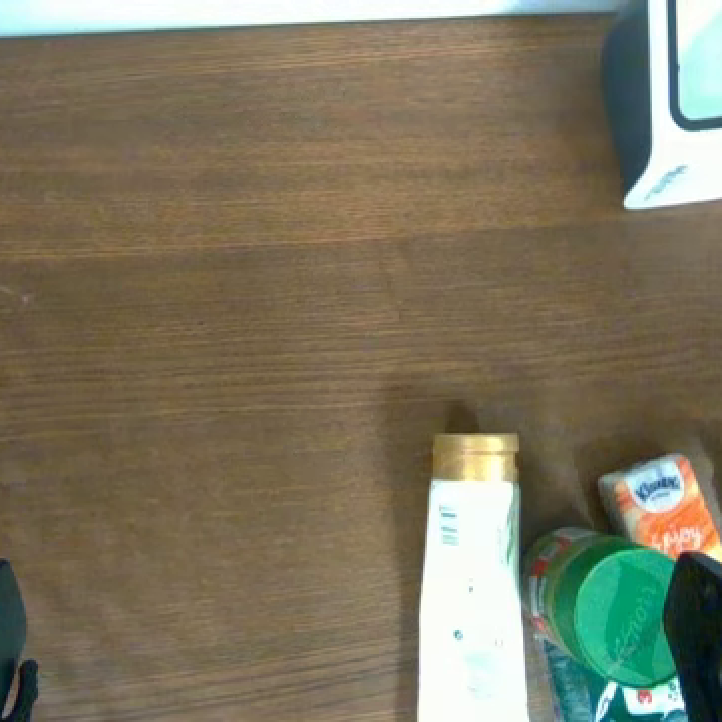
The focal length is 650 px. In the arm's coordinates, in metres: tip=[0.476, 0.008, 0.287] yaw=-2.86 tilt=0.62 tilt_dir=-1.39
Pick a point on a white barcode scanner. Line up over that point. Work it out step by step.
White barcode scanner: at (700, 53)
Where the gripper would land: (311, 498)
Gap right in the image ≈ 0.210 m
Gap up in the image ≈ 0.247 m
Image right, in the arm's axes = (cos(yaw), sin(yaw)) = (cos(-2.86), sin(-2.86)) = (-0.961, -0.278)
Image up, in the arm's axes = (-sin(yaw), cos(yaw)) = (0.278, -0.961)
Move = gap right × image right + gap up × image up = 0.210 × (-0.961, -0.278) + 0.247 × (0.278, -0.961) = (-0.133, -0.296) m
New position = tip + move = (0.476, 0.008) + (-0.133, -0.296) = (0.343, -0.288) m
Distance to move = √((-0.133)² + (-0.296)²) = 0.325 m
Already lined up (within 0.02 m)? 0.325 ≥ 0.02, so no
